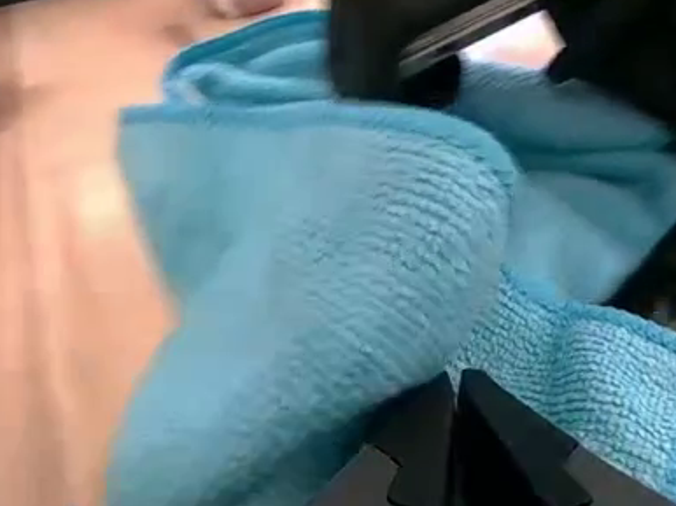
Question: The cloth at 393,242 within 0.05 m of the fingers' ends?
Answer: Yes.

